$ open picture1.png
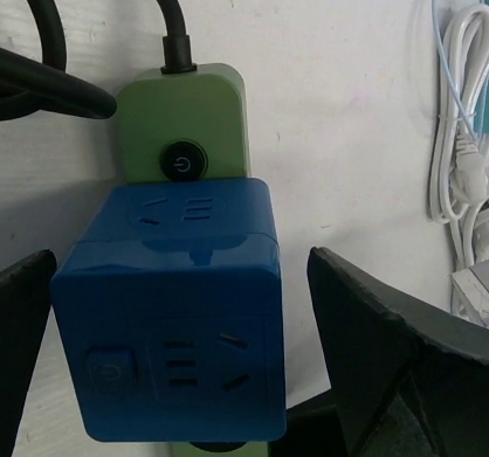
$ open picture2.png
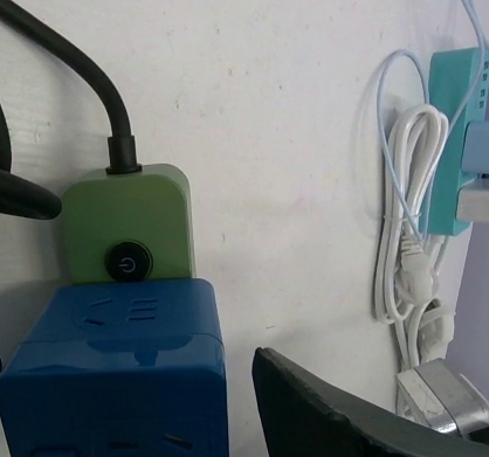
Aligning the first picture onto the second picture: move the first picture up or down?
down
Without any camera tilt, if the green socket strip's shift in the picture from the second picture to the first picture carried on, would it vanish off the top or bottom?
top
